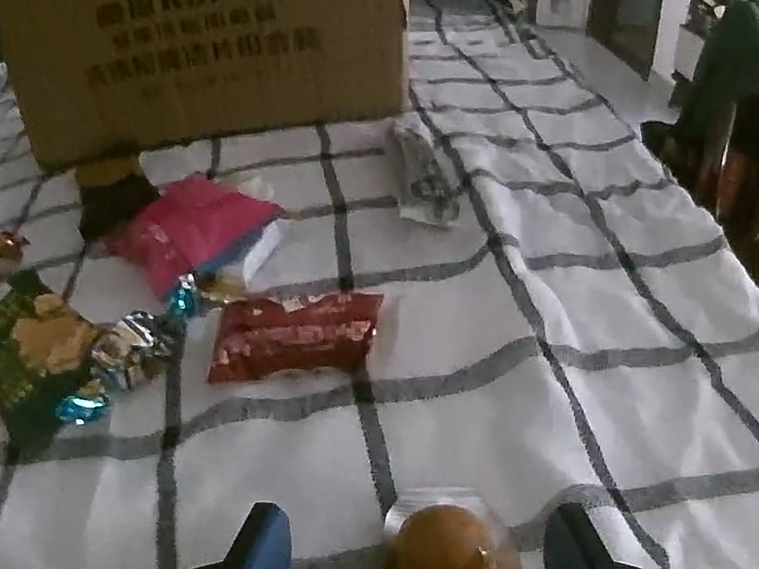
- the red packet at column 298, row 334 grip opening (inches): 0.9
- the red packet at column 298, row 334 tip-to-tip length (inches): 1.9
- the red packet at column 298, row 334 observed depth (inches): 6.4
